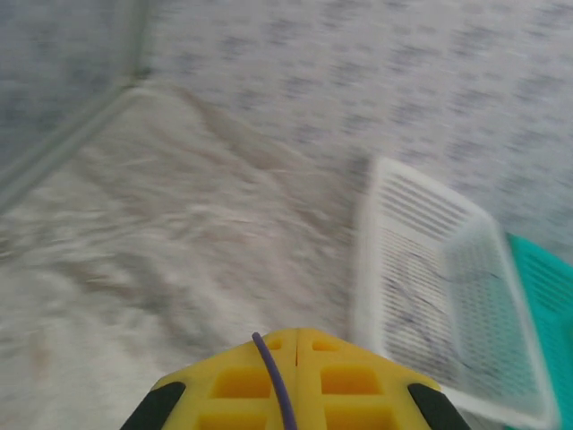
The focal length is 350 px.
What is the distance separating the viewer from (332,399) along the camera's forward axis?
2.34 inches

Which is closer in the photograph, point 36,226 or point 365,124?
point 36,226

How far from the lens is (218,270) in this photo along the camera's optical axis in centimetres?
43.9

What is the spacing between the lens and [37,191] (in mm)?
392

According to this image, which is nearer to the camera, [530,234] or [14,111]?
[14,111]

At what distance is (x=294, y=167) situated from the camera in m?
0.616

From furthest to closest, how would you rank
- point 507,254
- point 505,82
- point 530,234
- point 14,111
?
point 530,234, point 507,254, point 505,82, point 14,111

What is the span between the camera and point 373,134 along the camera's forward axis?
1.960ft

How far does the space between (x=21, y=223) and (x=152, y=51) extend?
1.198 feet

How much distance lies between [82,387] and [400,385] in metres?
0.349

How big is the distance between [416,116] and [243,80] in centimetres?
28.8

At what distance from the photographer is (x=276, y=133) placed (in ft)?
2.107

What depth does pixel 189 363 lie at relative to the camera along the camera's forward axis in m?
0.364

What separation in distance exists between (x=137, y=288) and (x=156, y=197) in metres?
0.128

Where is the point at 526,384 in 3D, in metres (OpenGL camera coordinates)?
(0.302, -0.216, -0.444)

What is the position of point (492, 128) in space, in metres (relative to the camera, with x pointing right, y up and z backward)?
(0.313, 0.135, -0.539)

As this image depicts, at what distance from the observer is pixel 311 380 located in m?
0.065
